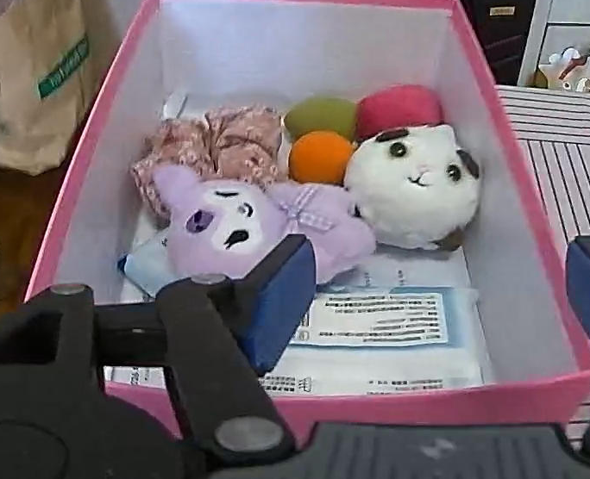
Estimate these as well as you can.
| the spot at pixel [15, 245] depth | 1.236 meters |
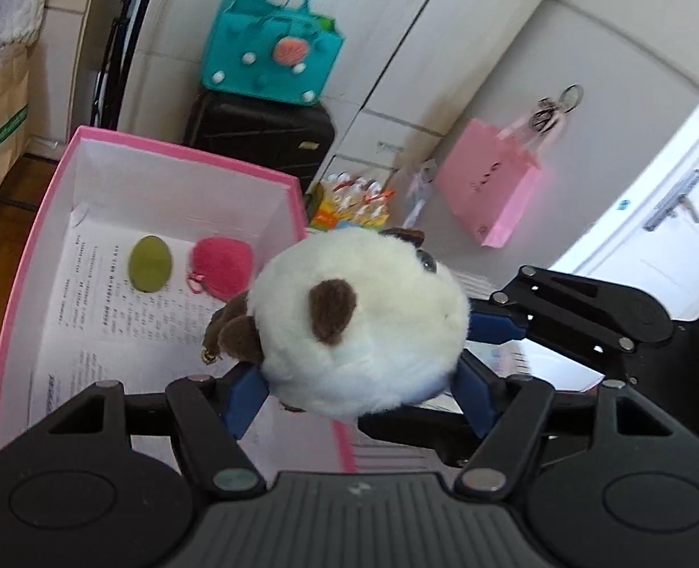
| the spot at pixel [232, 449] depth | 0.071 meters |
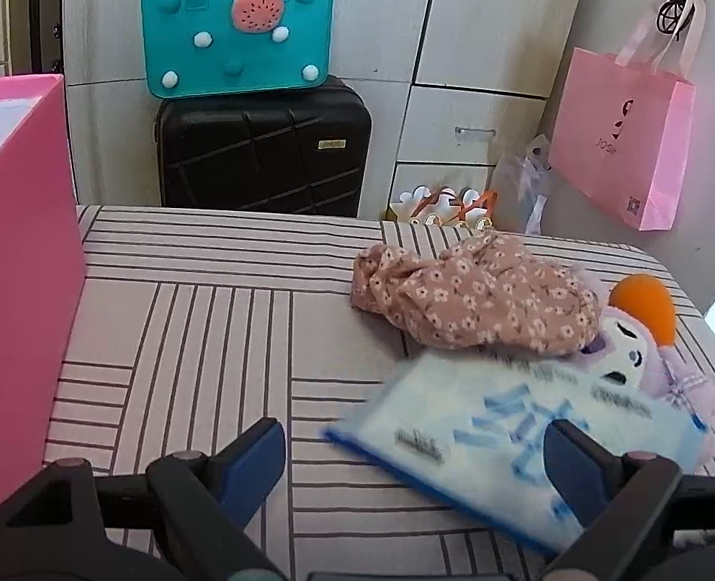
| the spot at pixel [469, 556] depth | 0.177 meters |
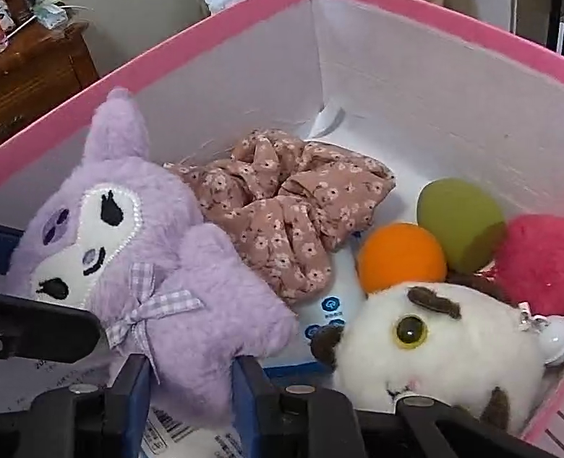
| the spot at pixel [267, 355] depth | 0.148 meters |
